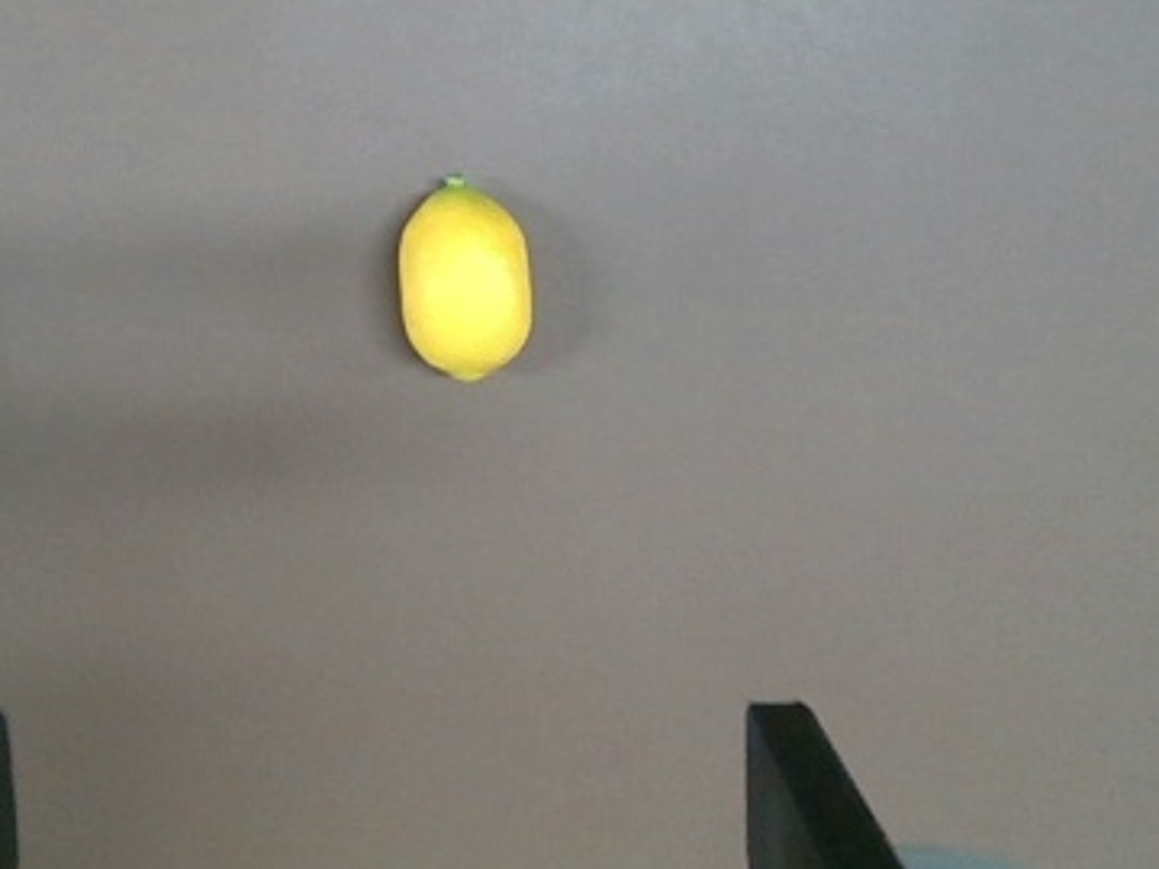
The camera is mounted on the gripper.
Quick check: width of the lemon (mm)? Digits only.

57

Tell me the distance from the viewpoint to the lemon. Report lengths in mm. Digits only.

547

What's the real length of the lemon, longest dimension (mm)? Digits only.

88

